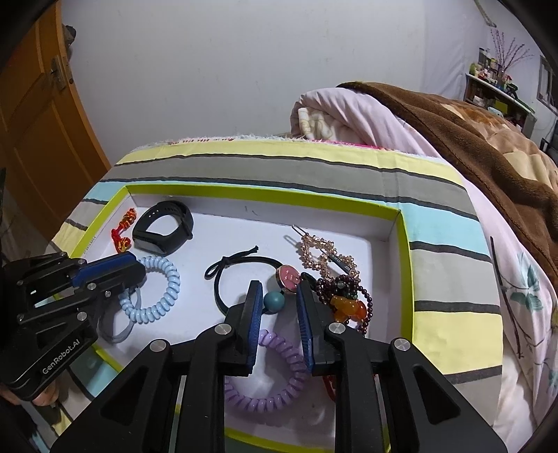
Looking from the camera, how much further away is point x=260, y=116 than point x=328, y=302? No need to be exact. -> How much farther point x=260, y=116 is than point x=328, y=302 from the camera: 982 millimetres.
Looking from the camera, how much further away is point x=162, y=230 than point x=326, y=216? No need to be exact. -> How much farther point x=162, y=230 is than point x=326, y=216 from the camera: 31 millimetres.
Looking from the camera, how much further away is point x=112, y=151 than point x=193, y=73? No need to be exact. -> How much farther point x=112, y=151 is than point x=193, y=73 from the camera: 158 millimetres.
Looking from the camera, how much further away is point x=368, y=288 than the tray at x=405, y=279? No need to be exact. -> How much farther point x=368, y=288 is than the tray at x=405, y=279 from the camera: 26 millimetres.
